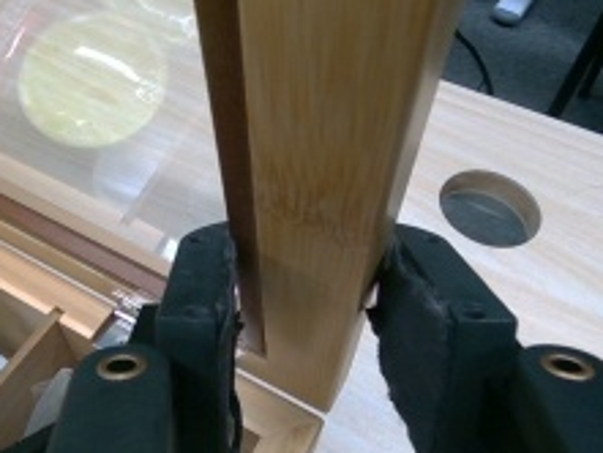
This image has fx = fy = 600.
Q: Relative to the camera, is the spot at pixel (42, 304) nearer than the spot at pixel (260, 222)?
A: nope
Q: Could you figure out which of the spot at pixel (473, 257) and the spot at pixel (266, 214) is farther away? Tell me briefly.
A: the spot at pixel (473, 257)
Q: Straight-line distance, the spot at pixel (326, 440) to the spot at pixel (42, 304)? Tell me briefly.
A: Around 0.118 meters, point to point.
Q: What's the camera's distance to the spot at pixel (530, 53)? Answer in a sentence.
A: The spot at pixel (530, 53) sits about 1.474 meters away.
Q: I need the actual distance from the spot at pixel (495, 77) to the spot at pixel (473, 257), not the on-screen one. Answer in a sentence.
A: It's about 1.230 meters.
